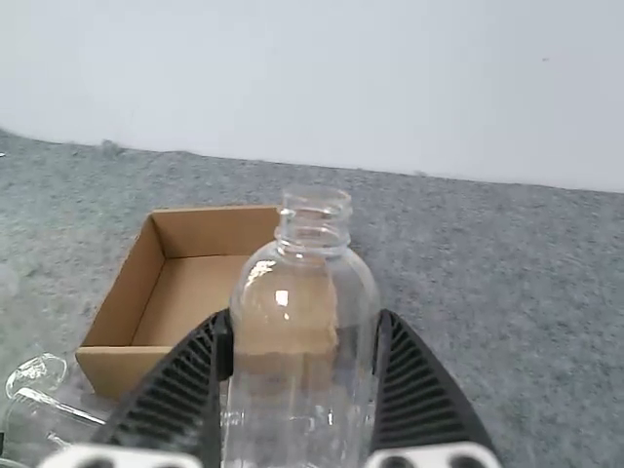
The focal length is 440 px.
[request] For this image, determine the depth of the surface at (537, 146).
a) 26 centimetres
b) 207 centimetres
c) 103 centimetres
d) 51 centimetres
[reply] d) 51 centimetres
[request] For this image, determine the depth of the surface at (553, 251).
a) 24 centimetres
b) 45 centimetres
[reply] b) 45 centimetres
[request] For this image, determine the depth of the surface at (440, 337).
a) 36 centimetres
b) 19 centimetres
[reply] a) 36 centimetres
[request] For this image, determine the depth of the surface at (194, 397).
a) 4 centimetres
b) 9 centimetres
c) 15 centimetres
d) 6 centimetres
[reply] b) 9 centimetres
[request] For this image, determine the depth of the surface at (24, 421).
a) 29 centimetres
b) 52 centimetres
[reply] a) 29 centimetres
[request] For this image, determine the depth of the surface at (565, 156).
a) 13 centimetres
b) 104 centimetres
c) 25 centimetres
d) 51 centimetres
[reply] d) 51 centimetres
